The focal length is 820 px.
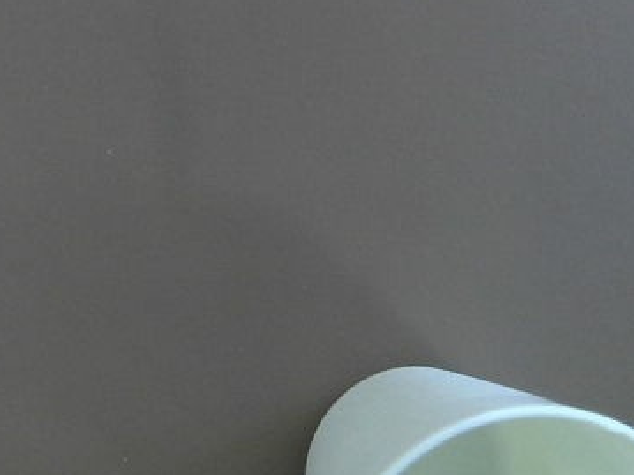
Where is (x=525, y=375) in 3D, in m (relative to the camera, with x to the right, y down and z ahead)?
(0.056, 0.037, 0.228)

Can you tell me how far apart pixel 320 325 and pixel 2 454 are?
90mm

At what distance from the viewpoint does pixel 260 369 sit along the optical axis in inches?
8.71

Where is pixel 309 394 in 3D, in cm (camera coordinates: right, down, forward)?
(-0.2, 4.2, 22.3)

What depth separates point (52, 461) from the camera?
0.715 ft

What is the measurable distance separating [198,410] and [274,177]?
0.065 meters

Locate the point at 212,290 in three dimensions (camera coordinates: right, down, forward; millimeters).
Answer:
(-28, 14, 219)

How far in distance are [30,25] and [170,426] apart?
4.41 inches

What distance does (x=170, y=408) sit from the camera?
8.65 inches

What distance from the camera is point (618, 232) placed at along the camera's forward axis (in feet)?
0.747

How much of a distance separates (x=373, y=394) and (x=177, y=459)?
0.055 metres

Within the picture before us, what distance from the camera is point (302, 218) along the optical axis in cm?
22.0

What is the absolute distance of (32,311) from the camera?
0.215m

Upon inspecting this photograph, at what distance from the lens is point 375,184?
0.726 ft

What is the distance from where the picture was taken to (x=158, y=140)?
0.215 meters

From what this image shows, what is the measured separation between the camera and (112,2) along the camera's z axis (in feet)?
0.695

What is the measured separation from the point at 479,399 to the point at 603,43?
0.102 m

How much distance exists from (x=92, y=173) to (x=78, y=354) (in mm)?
48
